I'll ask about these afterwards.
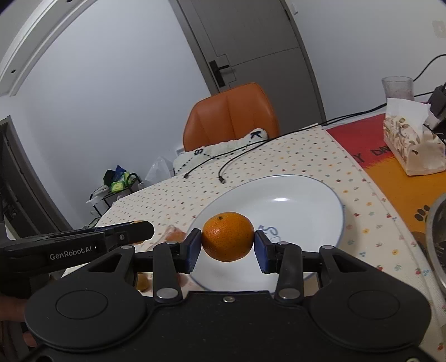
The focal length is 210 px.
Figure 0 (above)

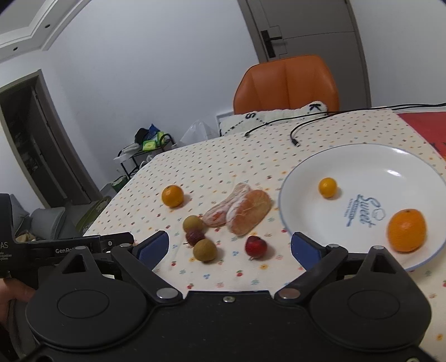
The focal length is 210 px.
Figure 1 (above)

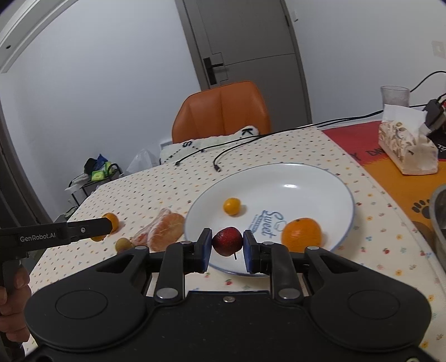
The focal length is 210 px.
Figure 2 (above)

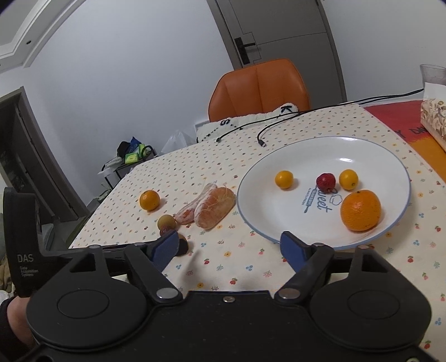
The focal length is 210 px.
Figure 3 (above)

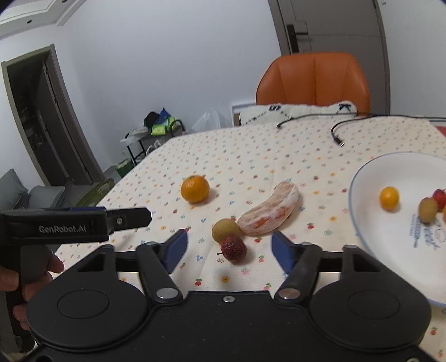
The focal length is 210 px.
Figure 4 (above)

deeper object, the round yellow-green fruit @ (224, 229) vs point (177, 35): Point (177, 35)
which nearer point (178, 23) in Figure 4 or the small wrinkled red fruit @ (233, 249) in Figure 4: The small wrinkled red fruit @ (233, 249) in Figure 4
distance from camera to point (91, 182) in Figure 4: 2505 millimeters
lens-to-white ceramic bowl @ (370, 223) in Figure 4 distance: 163 millimeters
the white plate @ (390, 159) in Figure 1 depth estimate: 219 millimeters
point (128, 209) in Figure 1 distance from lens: 401 millimeters
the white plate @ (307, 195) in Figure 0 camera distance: 278 millimeters
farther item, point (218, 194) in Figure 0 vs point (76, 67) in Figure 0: Point (76, 67) in Figure 0
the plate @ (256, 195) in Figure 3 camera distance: 263 millimeters
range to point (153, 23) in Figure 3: 1308 millimeters
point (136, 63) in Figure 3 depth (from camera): 1523 millimeters
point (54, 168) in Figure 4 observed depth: 2595 millimeters
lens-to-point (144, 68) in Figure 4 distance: 1656 millimeters
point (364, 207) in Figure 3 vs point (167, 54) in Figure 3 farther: Point (167, 54) in Figure 3
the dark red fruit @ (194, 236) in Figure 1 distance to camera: 246 millimeters
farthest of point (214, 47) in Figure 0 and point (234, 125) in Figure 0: Point (214, 47) in Figure 0
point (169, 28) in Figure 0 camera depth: 1328 millimeters
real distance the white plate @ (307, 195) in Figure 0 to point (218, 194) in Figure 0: 200 millimeters
